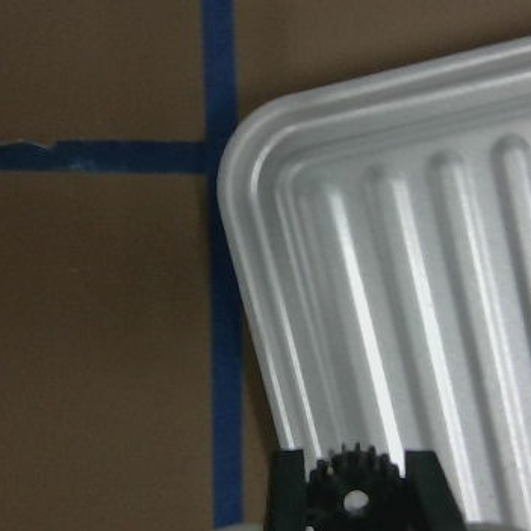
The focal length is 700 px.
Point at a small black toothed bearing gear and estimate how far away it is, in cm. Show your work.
Location: (354, 490)
Endpoints: (307, 506), (402, 498)
Span in pixels = √((402 − 307)² + (506 − 498)²) = 95 px
Physical span ≈ 1.9 cm
Distance = focal length × physical span ÷ span in pixels = 700 × 1.9 ÷ 95 = 14.0 cm
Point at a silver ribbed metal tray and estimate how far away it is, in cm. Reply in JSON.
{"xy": [506, 250], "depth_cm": 22.5}
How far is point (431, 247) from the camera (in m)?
0.226
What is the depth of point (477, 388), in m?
0.231
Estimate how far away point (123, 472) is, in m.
0.239
